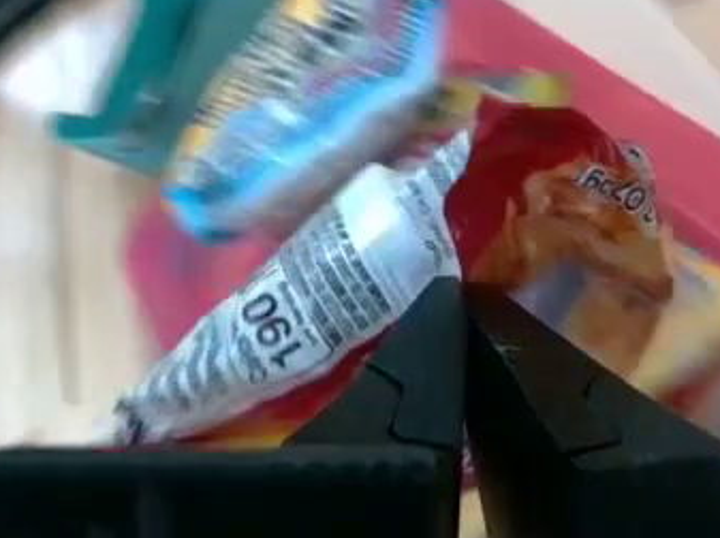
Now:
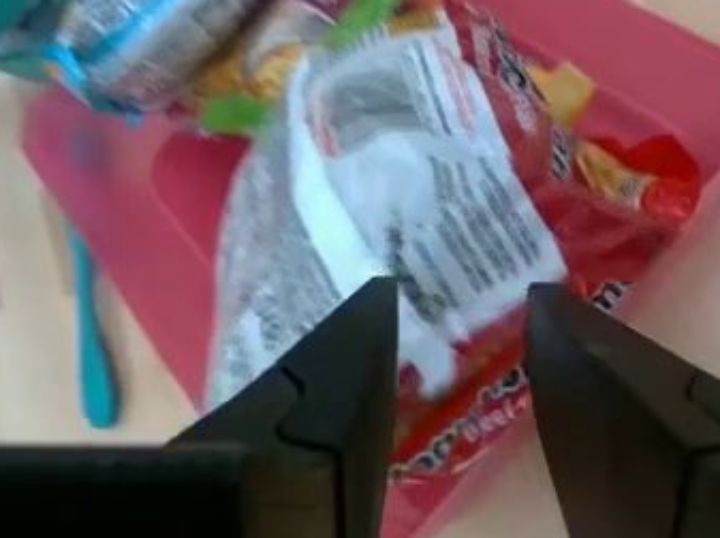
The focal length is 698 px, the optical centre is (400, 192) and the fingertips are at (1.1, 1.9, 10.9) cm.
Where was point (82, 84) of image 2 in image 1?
[198, 228]
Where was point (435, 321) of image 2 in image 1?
out of view
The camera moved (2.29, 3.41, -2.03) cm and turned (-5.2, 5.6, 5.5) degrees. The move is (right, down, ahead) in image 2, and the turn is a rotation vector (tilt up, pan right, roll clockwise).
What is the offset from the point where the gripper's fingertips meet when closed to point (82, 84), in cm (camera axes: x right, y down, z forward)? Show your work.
Match in image 1: (198, 228)
Lens distortion: small
Corrected for the turn = (198, 228) rotated by (5.2, -5.6, -5.5) degrees = (124, 188)
Disparity in y = 188 - 84 = 104 px
Pixels from centre = 188 - 192 = -4 px
Depth = (focal length × move down - pixels from centre × move ahead) / disparity = (698 × 3.41 - (-4) × (-2.03)) / 104 = (2380.18 - 8.12) / 104 = 2372.06 / 104 = 22.8 cm
Right of the camera = (x - centre x) × depth / focal length = (82 - 400) × 22.8 / 698 = -10.4 cm
Down from the camera = (y - centre y) × depth / focal length = (84 - 192) × 22.8 / 698 = -3.5 cm
Offset = (right, down, depth) - fingertips = (-10.4, -3.5, 22.8) - (1.1, 1.9, 10.9) = (-11.5, -5.4, 11.9) cm
Between the fingers? no
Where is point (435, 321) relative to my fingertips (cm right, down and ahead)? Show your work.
Match in image 1: out of view, so can't triangulate
Estimated depth ≈ 13.1 cm
Right of the camera = (x - centre x) × depth / focal length = (435 - 400) × 13.1 / 698 = 0.7 cm
Down from the camera = (y - centre y) × depth / focal length = (321 - 192) × 13.1 / 698 = 2.4 cm
Offset = (right, down, depth) - fingertips = (0.7, 2.4, 13.1) - (1.1, 1.9, 10.9) = (-0.4, 0.5, 2.2) cm
Between the fingers? no
